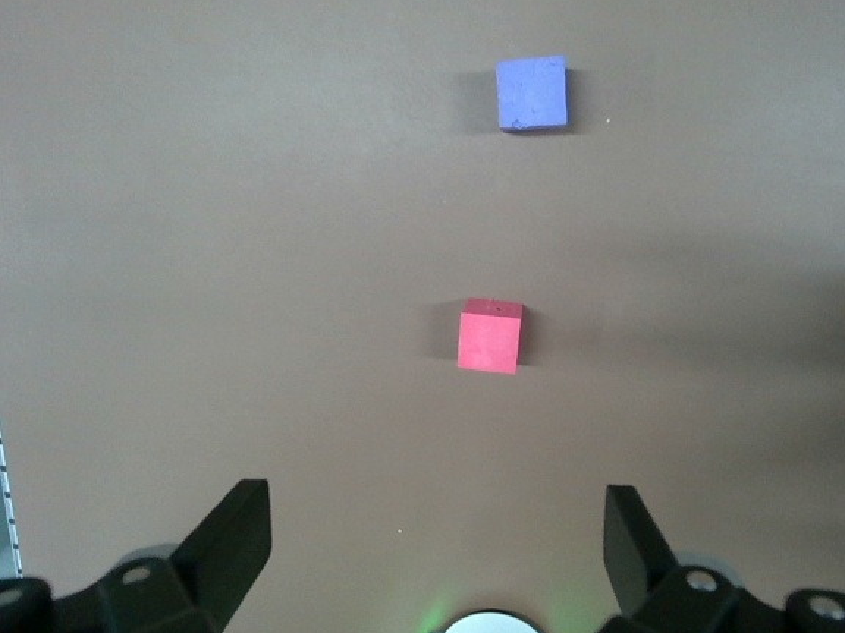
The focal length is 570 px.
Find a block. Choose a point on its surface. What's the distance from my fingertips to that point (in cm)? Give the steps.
Where the fingertips would meet: pixel (438, 517), depth ≈ 16.4 cm
Block: pixel (533, 84), depth ≈ 50.3 cm
Ahead = object depth - fingertip depth = 50.3 - 16.4 = 33.9 cm
Right of the fingertips ≈ 6.3 cm
Down from the fingertips ≈ -25.6 cm
Total distance = √(ahead² + right² + down²) = √(33.9² + 6.3² + (-25.6)²) = 42.9 cm
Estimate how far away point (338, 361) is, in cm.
65.0
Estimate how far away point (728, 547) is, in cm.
65.9
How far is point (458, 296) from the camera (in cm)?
61.8
